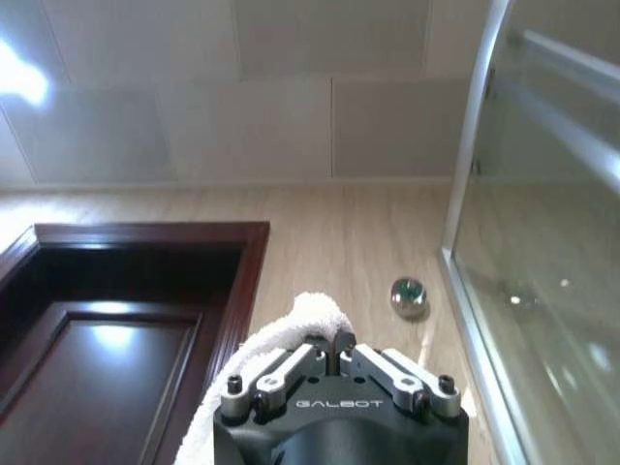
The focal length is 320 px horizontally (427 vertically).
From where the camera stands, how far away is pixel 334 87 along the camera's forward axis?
3.211ft

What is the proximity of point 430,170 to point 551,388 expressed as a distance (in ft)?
2.251

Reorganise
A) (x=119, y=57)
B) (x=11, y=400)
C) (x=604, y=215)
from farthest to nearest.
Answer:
(x=119, y=57), (x=11, y=400), (x=604, y=215)

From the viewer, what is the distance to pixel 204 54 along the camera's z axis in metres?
0.968

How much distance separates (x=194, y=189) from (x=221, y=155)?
150mm

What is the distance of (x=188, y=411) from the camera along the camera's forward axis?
2.377 feet

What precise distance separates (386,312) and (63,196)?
1245mm

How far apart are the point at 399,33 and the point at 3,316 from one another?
1283 millimetres

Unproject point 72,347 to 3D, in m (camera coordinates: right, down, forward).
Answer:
(-0.673, 0.227, 0.866)

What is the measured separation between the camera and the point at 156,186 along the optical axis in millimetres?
1183

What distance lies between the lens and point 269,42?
939 millimetres

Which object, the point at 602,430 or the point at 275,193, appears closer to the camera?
the point at 602,430

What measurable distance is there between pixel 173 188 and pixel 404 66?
0.869 meters

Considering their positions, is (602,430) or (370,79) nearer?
(602,430)

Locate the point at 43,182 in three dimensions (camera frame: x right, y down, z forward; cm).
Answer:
(-106.4, -16.7, 122.1)

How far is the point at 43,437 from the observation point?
0.707 m

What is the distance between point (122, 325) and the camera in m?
0.901

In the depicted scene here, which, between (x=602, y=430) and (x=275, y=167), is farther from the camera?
(x=275, y=167)

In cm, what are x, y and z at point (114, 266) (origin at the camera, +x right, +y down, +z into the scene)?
(-62.5, 6.6, 98.0)

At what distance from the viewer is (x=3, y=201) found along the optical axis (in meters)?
1.190

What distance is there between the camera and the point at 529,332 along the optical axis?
1.738 ft

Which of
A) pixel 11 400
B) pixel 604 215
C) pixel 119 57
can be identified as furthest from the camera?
pixel 119 57

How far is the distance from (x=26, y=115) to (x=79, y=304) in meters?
0.587
